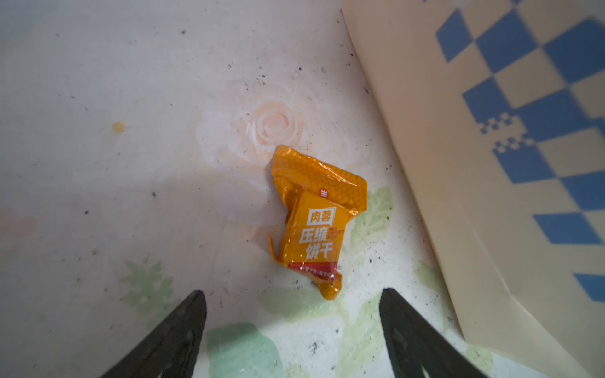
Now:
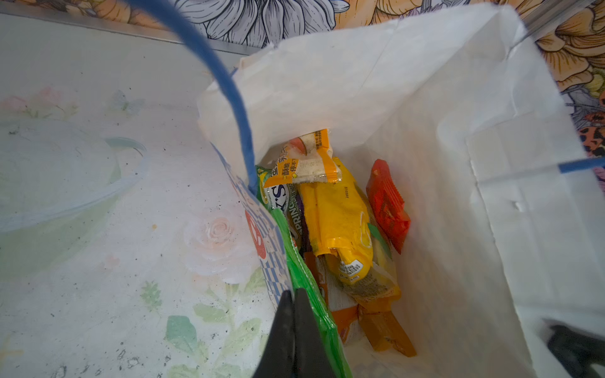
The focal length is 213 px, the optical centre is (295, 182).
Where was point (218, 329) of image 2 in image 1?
[321, 330]
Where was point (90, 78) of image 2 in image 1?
out of view
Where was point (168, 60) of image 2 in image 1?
out of view
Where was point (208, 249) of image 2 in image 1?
[260, 171]
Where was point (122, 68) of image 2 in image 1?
out of view
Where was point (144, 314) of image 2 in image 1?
hidden
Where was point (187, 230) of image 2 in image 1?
[204, 131]
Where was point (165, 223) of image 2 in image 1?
[147, 118]
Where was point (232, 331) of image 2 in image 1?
[347, 329]
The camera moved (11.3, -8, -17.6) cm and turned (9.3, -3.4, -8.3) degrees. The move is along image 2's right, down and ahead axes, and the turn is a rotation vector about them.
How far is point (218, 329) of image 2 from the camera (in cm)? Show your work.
Same point in image 1: (321, 330)
Lens distortion: small, but non-square pixels can throw off triangulation
Estimated depth ≈ 29.0 cm
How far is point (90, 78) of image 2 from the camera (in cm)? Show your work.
Same point in image 1: out of view, so can't triangulate
Estimated depth ≈ 32.9 cm
